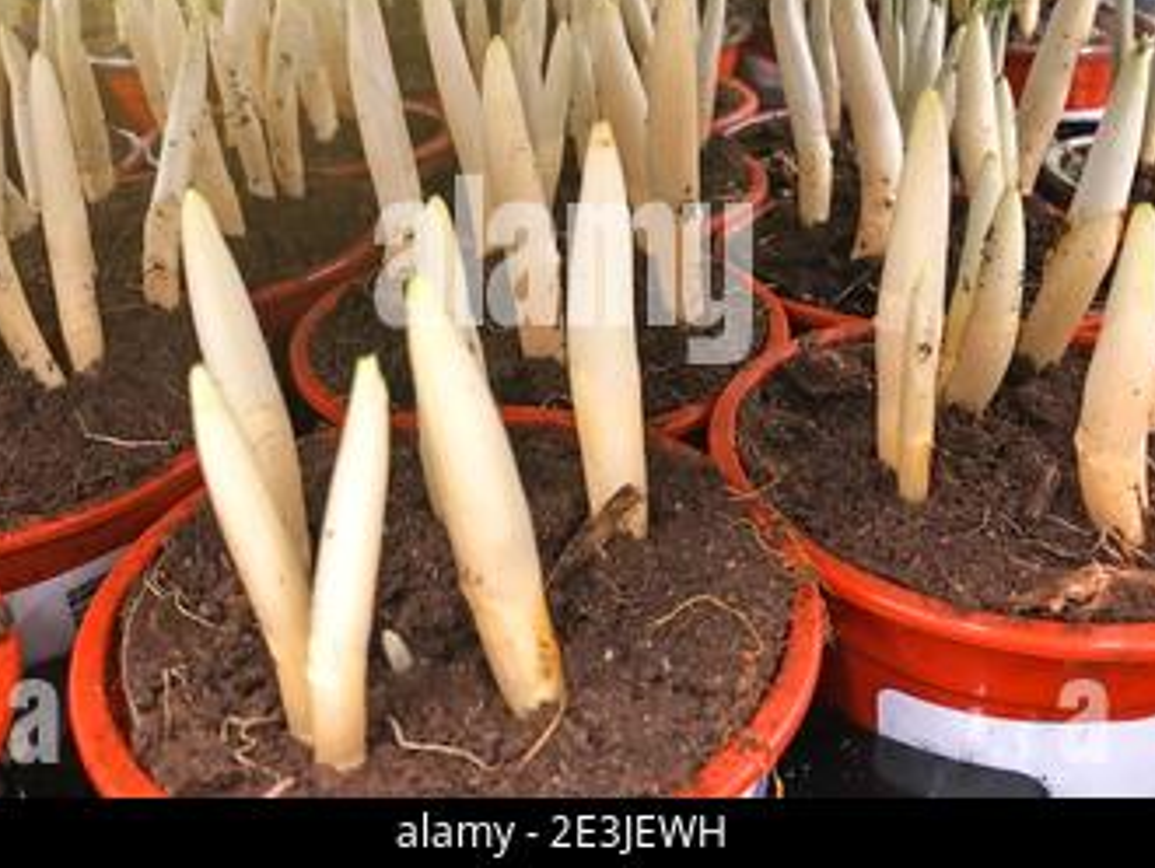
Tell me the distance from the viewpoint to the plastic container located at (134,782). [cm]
33
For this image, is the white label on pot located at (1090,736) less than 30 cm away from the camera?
No.
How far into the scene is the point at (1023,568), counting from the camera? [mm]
377
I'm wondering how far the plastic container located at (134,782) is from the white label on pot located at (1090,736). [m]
0.18
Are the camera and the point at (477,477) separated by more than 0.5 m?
No.
